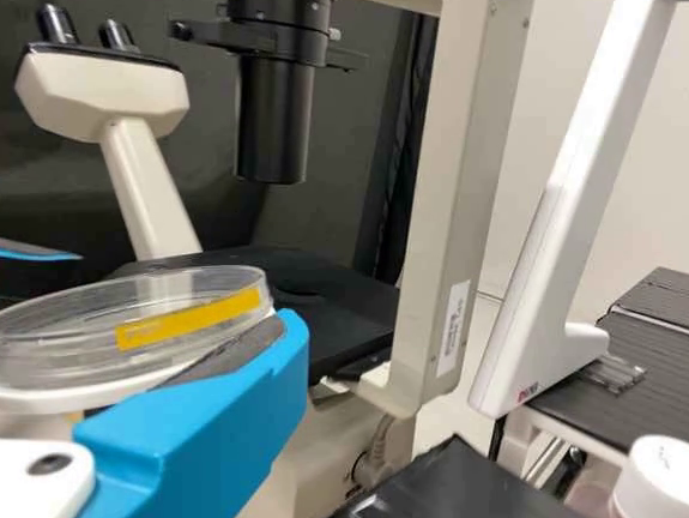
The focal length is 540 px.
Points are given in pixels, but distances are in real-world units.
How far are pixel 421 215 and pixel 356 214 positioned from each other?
88.3cm

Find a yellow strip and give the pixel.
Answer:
[193, 319]

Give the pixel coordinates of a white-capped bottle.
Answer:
(676, 493)

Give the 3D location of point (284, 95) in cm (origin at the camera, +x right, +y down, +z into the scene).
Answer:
(-3.5, -9.5, 31.7)

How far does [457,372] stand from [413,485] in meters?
0.08

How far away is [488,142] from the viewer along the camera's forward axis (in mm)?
246

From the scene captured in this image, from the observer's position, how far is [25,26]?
63.7 cm

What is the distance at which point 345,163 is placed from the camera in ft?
3.48

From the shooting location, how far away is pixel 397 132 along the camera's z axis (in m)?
1.12

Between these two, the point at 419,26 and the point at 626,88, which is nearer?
the point at 626,88

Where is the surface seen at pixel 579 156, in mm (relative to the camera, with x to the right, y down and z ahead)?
(117, -51, 269)

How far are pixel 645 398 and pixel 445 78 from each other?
23.8 cm

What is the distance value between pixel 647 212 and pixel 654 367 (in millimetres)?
557

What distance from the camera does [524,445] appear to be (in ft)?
1.01

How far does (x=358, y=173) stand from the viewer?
1.10m

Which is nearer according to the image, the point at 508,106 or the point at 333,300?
the point at 508,106

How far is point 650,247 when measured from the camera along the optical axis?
2.808 ft

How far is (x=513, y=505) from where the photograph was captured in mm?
220

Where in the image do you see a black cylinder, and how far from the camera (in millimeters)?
(271, 119), 321 millimeters

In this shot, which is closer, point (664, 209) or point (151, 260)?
point (151, 260)
